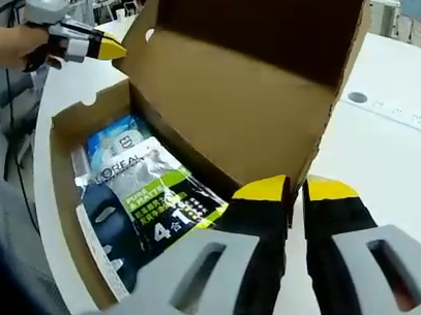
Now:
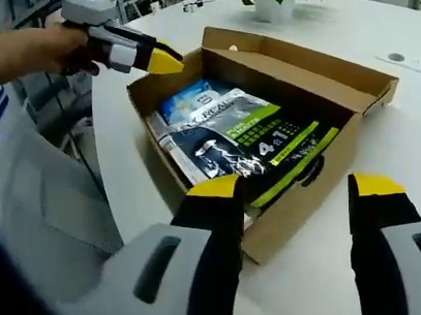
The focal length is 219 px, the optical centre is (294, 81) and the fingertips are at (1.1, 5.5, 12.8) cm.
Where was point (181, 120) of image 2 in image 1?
[99, 164]
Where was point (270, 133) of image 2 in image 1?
[170, 212]
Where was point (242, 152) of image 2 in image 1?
[137, 232]
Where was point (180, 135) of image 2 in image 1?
[86, 191]
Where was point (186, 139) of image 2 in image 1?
[91, 198]
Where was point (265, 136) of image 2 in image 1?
[164, 215]
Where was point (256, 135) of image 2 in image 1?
[155, 211]
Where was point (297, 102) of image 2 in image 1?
[204, 175]
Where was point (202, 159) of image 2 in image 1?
[100, 229]
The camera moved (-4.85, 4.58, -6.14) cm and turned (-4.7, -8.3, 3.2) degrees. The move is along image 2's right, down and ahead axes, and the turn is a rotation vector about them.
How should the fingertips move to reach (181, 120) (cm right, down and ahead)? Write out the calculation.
Same point in image 1: (99, 164)
Lens distortion: too large to triangulate
Estimated depth ~ 28.0 cm
Right of the camera ~ -16.2 cm
Down from the camera ~ 5.7 cm
Offset = (right, down, depth) - fingertips = (-16.2, 5.7, 28.0) - (1.1, 5.5, 12.8) = (-17.3, 0.2, 15.2) cm
If I closed now, would that point be between the fingertips? no
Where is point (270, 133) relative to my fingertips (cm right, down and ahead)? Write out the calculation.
Same point in image 1: (170, 212)
Lens distortion: too large to triangulate
Estimated depth ~ 21.1 cm
Right of the camera ~ -2.4 cm
Down from the camera ~ 5.2 cm
Offset = (right, down, depth) - fingertips = (-2.4, 5.2, 21.1) - (1.1, 5.5, 12.8) = (-3.5, -0.3, 8.3) cm
If I closed now, would that point be between the fingertips? no
